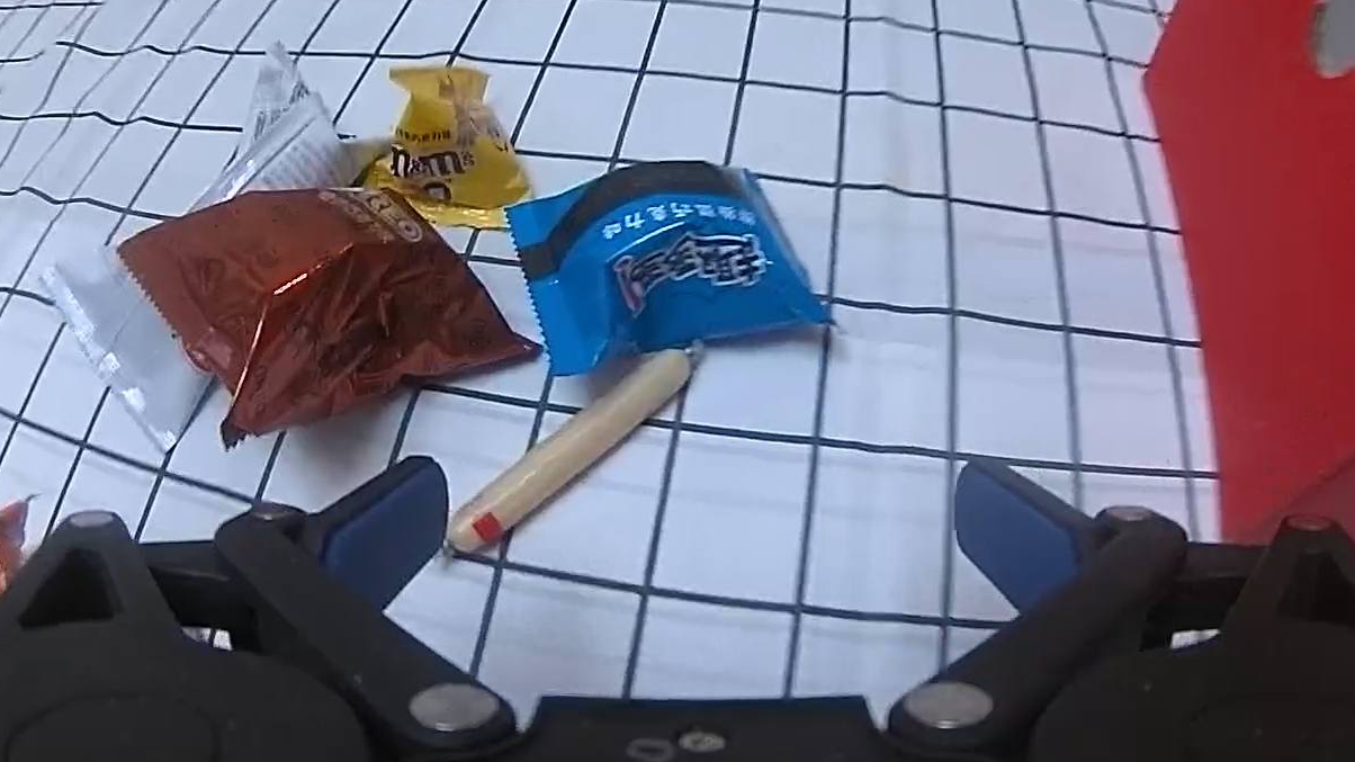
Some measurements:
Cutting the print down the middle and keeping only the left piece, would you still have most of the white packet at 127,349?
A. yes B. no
A
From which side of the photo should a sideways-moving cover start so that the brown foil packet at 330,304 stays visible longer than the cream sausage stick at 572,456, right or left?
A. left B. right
B
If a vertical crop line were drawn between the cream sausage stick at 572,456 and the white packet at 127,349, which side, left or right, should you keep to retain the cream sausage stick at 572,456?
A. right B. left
A
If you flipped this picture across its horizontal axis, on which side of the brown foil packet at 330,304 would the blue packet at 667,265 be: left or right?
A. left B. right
B
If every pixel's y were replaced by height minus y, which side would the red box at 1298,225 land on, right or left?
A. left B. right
B
